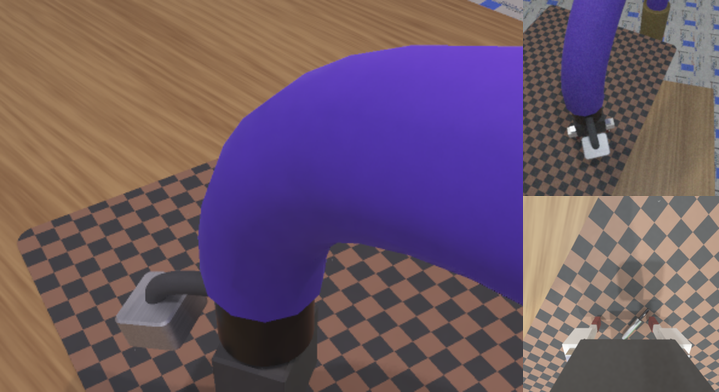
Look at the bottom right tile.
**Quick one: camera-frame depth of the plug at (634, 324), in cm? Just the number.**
10.2

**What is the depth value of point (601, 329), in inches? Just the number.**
4.5

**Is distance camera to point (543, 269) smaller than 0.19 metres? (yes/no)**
yes

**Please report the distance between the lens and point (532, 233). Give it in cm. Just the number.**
8.1

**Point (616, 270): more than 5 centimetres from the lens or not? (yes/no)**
yes

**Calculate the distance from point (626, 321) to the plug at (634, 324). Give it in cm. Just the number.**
1.3

